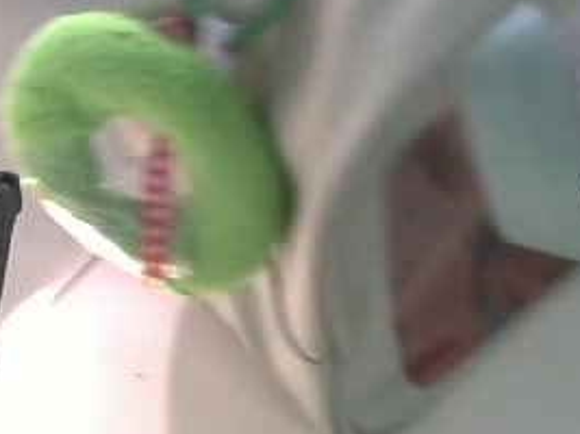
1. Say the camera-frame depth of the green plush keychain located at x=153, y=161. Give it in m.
It's about 0.191 m away.
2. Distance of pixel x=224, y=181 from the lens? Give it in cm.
Looks like 18.3 cm.
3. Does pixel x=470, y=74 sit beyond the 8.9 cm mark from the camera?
Yep.
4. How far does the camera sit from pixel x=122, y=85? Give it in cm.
The depth is 17.8 cm.
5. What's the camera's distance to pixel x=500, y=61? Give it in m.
About 0.176 m from the camera.
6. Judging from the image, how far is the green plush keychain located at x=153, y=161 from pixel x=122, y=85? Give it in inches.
It's about 0.8 in.
